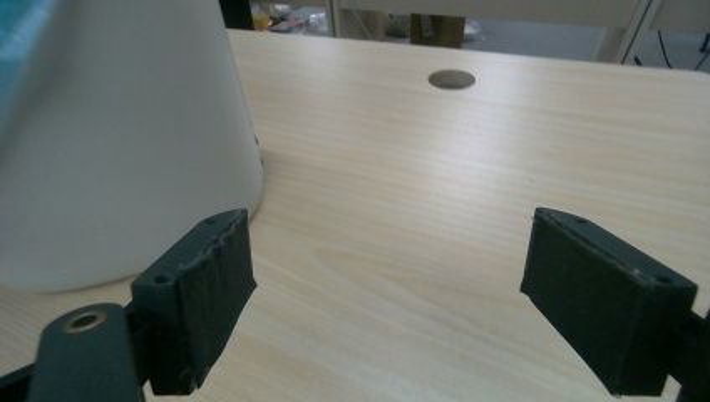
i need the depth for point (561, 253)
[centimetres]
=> Around 8.0 centimetres.
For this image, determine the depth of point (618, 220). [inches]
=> Around 9.3 inches.
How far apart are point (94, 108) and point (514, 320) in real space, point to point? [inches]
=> Around 9.0 inches.
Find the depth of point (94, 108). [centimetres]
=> Around 15.9 centimetres.
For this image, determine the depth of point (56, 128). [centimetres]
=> Around 15.6 centimetres.
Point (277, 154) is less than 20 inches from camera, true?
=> Yes.
